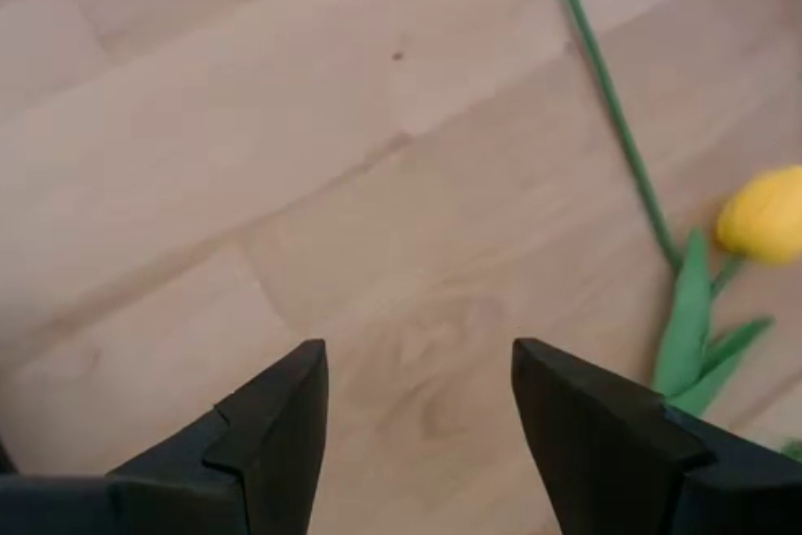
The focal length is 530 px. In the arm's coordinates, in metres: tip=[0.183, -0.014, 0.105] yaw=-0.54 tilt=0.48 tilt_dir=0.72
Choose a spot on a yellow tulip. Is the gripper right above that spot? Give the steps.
Yellow tulip: at (775, 213)
Spot straight below the gripper: (350, 348)
Error right in the image: about 0.179 m
Error up in the image: about 0.056 m
Image right, in the arm's axes = (cos(yaw), sin(yaw)) = (cos(-0.54), sin(-0.54)) = (0.858, -0.514)
Image up, in the arm's axes = (-sin(yaw), cos(yaw)) = (0.514, 0.858)
Move = error right * image right + error up * image up = 0.179 * (0.858, -0.514) + 0.056 * (0.514, 0.858) = (0.182, -0.044) m
Goal = tip + move = (0.183, -0.014) + (0.182, -0.044) = (0.365, -0.058) m
Length of the move = sqrt(0.182^2 + (-0.044)^2) = 0.187 m
Lined up (within 0.02 m)? 0.187 >= 0.02, so no
